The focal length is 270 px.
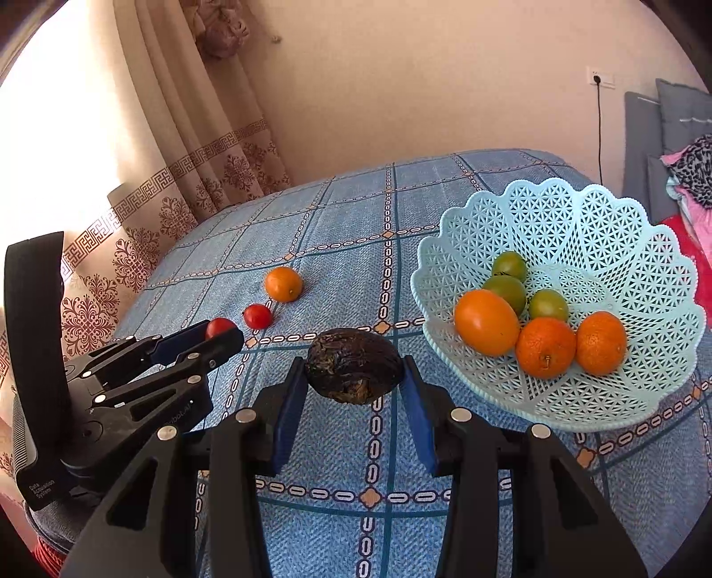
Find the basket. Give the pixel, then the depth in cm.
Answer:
(579,222), 17.8 cm

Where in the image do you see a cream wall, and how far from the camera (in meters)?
[423,80], 0.804 meters

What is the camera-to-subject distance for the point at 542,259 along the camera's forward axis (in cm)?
20.1

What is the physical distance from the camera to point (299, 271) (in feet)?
1.024

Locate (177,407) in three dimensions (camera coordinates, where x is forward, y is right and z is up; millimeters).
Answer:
(93, -76, -49)

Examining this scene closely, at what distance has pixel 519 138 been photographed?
870 millimetres

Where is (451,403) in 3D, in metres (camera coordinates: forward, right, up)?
(0.085, 0.034, -0.038)

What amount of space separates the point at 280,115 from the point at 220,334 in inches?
45.65

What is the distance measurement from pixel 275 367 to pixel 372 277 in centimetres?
12.4

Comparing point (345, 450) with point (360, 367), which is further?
point (345, 450)

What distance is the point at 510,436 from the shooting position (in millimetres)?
68

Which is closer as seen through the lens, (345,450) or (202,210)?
(345,450)

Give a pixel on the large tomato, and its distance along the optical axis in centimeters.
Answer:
[219, 327], 17.8 centimeters

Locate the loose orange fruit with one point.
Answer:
(284, 283)

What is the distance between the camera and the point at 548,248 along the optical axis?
0.200 metres

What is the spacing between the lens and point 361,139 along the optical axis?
40.19 inches

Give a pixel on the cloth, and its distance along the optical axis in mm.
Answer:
(312, 222), 386 mm

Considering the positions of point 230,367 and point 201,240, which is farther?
point 201,240

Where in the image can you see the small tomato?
(257, 316)

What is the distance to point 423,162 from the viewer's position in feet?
1.510

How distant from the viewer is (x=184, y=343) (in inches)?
6.63

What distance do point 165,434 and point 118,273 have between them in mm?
601

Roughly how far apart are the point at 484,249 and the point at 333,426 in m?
0.185
